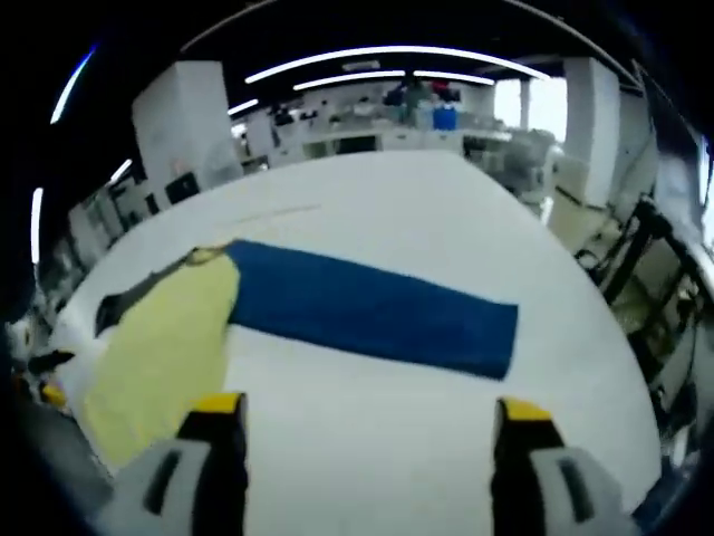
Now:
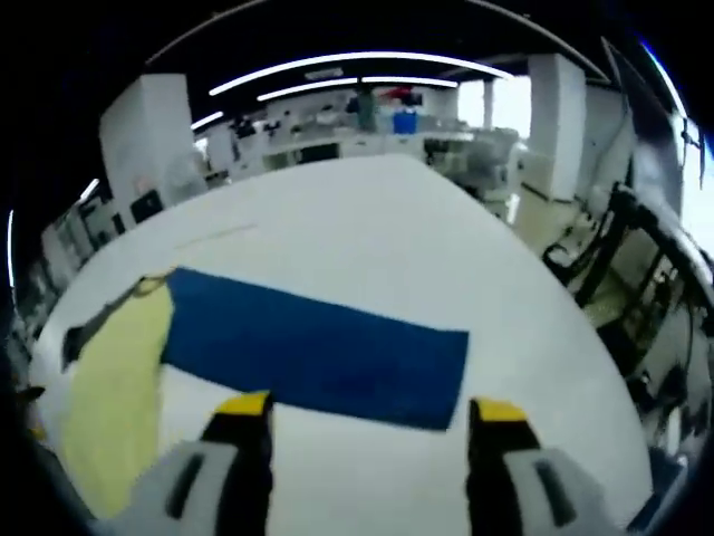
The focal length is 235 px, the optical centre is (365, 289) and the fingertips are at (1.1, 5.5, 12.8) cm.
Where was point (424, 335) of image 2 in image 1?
[479, 305]
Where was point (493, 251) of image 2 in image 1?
[533, 244]
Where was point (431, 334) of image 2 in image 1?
[485, 305]
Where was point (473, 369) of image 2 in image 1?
[520, 342]
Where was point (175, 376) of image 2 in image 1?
[244, 335]
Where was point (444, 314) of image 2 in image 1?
[495, 290]
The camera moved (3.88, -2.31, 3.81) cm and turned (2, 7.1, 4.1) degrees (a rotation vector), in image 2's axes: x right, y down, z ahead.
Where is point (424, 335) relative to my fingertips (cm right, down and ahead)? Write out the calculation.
In image 1: (479, 305)
Lens distortion: small
Corrected for the turn = (479, 305) rotated by (-2, -7.1, -4.1) degrees = (446, 305)
Parallax in y = 305 - 335 = -30 px
Pixels from centre = 305 - 289 = 16 px
Depth = (focal length * move down - pixels from centre * move ahead) / parallax = (235 * (-2.31) - 16 * 3.81) / (-30) = (-542.85 - 60.96) / (-30) = -603.81 / (-30) = 20.1 cm
Right of the camera: about 5.2 cm
Down from the camera: about 4.0 cm
From the fingertips = (right, down, depth) - fingertips = (5.2, 4.0, 20.1) - (1.1, 5.5, 12.8) = (4.1, -1.5, 7.3) cm
Between the fingers? no
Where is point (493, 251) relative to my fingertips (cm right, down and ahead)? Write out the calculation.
In image 1: (533, 244)
Lens distortion: too large to triangulate
Depth: about 28.5 cm
Right of the camera: about 17.5 cm
Down from the camera: about -5.2 cm
From the fingertips = (right, down, depth) - fingertips = (17.5, -5.2, 28.5) - (1.1, 5.5, 12.8) = (16.4, -10.7, 15.7) cm
Between the fingers? no
